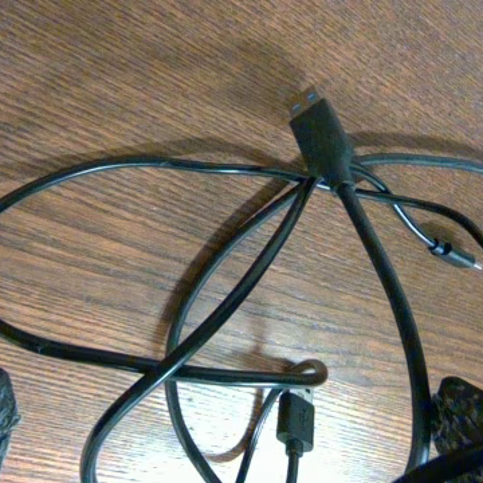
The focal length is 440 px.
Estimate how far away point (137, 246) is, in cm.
14.5
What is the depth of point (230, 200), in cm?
15.4
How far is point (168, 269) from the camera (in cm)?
15.0
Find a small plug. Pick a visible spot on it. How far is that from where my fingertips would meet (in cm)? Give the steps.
Where the fingertips would meet: at (229, 396), depth ≈ 9.5 cm
Small plug: at (295, 423), depth ≈ 17.3 cm
Ahead = object depth − fingertip depth = 17.3 − 9.5 = 7.8 cm
Right of the fingertips ≈ 2.6 cm
Down from the fingertips ≈ 3.8 cm
Distance = √(ahead² + right² + down²) = √(7.8² + 2.6² + 3.8²) = 9.1 cm
